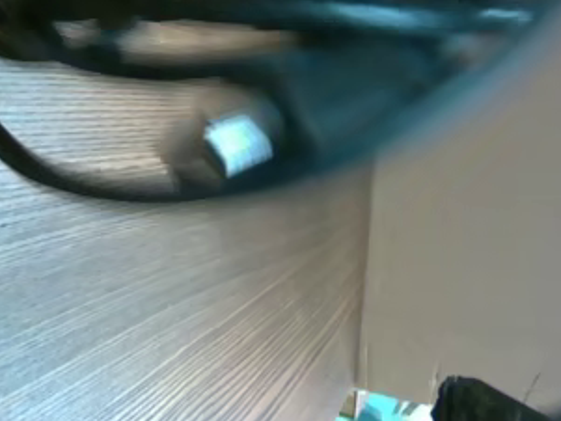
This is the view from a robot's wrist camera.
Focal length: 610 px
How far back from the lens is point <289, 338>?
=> Approx. 61.0 centimeters
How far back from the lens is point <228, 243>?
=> Approx. 43.7 centimeters
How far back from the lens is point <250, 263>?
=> Approx. 48.6 centimeters
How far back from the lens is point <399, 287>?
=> Approx. 92.6 centimeters
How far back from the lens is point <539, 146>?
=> Approx. 84.8 centimeters
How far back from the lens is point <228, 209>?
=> Approx. 43.0 centimeters
